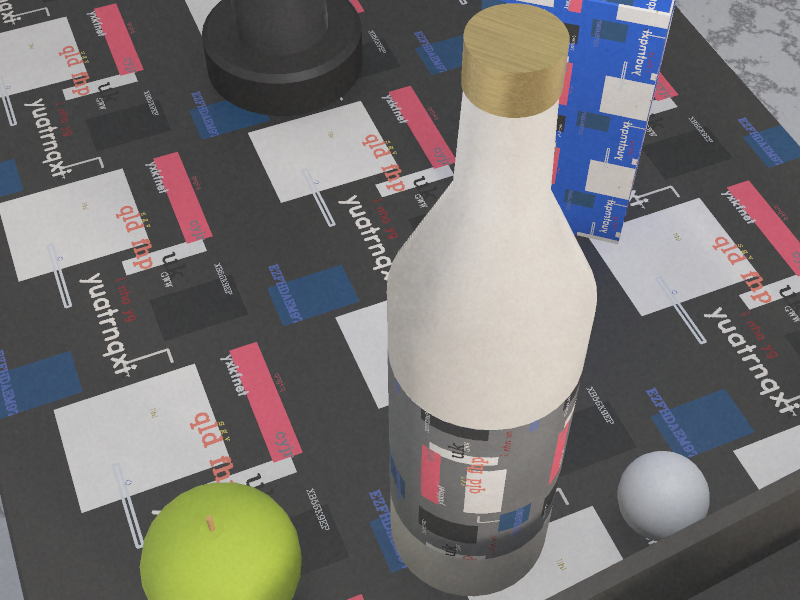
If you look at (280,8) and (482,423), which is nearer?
(482,423)

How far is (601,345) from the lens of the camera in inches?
24.81

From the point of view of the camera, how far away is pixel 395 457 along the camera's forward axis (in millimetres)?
486

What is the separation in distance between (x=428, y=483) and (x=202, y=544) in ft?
0.331

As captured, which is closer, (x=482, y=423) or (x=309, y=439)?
(x=482, y=423)

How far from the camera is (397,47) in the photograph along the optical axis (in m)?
0.781

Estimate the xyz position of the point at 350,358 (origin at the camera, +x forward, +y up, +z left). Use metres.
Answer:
(0.625, -0.032, 0.027)

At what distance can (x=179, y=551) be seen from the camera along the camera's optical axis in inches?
19.22

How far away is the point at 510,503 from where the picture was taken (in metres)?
0.473

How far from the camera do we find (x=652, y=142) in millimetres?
725

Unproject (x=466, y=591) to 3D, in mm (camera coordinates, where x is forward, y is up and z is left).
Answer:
(538, -136, -31)

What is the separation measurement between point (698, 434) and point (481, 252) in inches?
10.64

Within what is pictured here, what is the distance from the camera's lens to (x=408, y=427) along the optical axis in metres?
0.450

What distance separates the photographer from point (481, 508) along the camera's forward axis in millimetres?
472

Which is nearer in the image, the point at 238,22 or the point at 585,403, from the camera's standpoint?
the point at 585,403

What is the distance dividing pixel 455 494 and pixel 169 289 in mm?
257

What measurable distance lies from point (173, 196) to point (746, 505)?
1.256ft
